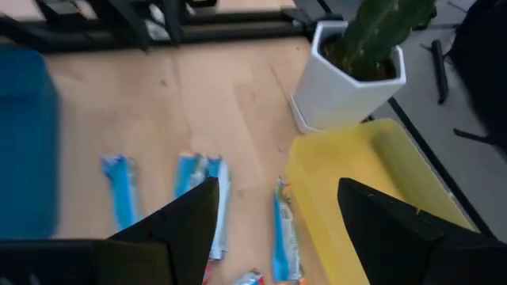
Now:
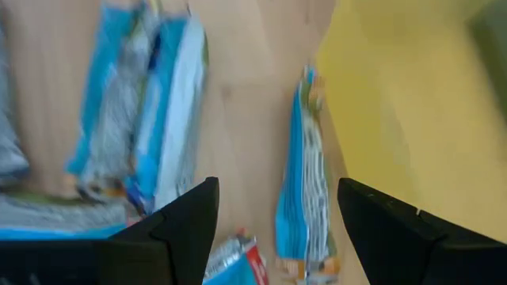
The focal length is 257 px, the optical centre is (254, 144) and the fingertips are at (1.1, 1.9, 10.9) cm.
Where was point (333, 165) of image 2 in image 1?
[300, 229]
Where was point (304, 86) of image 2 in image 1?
[279, 187]
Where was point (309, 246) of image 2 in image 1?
[290, 273]
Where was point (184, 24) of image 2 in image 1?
[219, 163]
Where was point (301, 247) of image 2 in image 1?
[286, 274]
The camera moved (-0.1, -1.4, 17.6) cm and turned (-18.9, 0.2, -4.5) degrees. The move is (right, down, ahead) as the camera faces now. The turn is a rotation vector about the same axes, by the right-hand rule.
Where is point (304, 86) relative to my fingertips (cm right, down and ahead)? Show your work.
Same point in image 1: (279, 187)
Lens distortion: small
With the camera's turn undone = (279, 187) rotated by (18.9, -0.2, 4.5) degrees = (278, 103)
Disparity in x = 278 − 304 = -26 px
Pixels from centre = 278 − 254 = 24 px
Depth = (focal length × move right − pixels from centre × move ahead) / disparity = (257 × (-0.1) − 24 × 17.6) / (-26) = (-25.7 − 422.4) / (-26) = -448.1 / (-26) = 17.2 cm
Right of the camera = (x − centre x) × depth / focal length = (304 − 254) × 17.2 / 257 = 3.3 cm
Down from the camera = (y − centre y) × depth / focal length = (86 − 144) × 17.2 / 257 = -3.9 cm
Offset = (right, down, depth) − fingertips = (3.3, -3.9, 17.2) − (1.1, 1.9, 10.9) = (2.2, -5.8, 6.3) cm
Is that point where the fingertips would close? no
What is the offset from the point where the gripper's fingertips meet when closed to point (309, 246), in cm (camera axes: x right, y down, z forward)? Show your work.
Same point in image 1: (290, 273)
Lens distortion: small
With the camera's turn undone = (290, 273) rotated by (18.9, -0.2, 4.5) degrees = (279, 181)
Disparity in y = 181 − 246 = -65 px
Pixels from centre = 181 − 144 = 37 px
Depth = (focal length × move down − pixels from centre × move ahead) / disparity = (257 × (-1.4) − 37 × 17.6) / (-65) = (-359.8 − 651.2) / (-65) = -1011 / (-65) = 15.6 cm
Right of the camera = (x − centre x) × depth / focal length = (309 − 254) × 15.6 / 257 = 3.3 cm
Down from the camera = (y − centre y) × depth / focal length = (246 − 144) × 15.6 / 257 = 6.2 cm
Offset = (right, down, depth) − fingertips = (3.3, 6.2, 15.6) − (1.1, 1.9, 10.9) = (2.2, 4.3, 4.7) cm
Is that point where the fingertips would close? no
